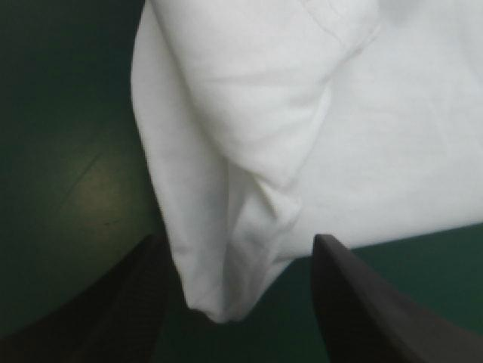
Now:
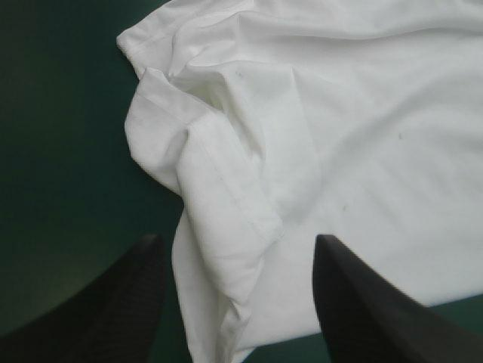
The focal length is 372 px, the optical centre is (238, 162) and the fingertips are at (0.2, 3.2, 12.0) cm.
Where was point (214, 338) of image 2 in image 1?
[222, 249]
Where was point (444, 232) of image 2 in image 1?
out of view
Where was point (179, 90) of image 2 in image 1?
out of view
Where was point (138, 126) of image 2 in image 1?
out of view
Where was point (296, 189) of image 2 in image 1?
out of view
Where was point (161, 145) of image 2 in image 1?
out of view
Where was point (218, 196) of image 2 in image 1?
out of view
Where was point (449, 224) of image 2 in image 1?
out of view
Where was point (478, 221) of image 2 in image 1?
out of view
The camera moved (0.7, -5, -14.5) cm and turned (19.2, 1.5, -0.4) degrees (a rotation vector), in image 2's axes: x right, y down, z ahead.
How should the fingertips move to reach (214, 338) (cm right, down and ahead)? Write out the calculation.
In image 1: (222, 249)
Lens distortion: small
Without the rotation = (222, 249) rotated by (-19.2, -1.5, 0.4) degrees = (208, 398)
Parallax in y = 398 - 338 = 60 px
Pixels from centre = 398 - 162 = 236 px
Depth = (focal length * move down - pixels from centre * move ahead) / parallax = (372 * (-5) - 236 * (-14.5)) / 60 = (-1860 - (-3422)) / 60 = 1562 / 60 = 26.0 cm
Right of the camera ~ -1.6 cm
Down from the camera ~ 12.1 cm
From the fingertips = (right, down, depth) - fingertips = (-1.6, 12.1, 26.0) - (0.2, 3.2, 12.0) = (-1.8, 8.9, 14.0) cm
Between the fingers? no
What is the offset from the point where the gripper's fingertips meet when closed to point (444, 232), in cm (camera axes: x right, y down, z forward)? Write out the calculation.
In image 1: out of view, so can't triangulate
Depth by eye ~ 29.5 cm
Right of the camera ~ 16.1 cm
Down from the camera ~ 5.4 cm
From the fingertips = (right, down, depth) - fingertips = (16.1, 5.4, 29.5) - (0.2, 3.2, 12.0) = (15.9, 2.2, 17.5) cm
Between the fingers? no
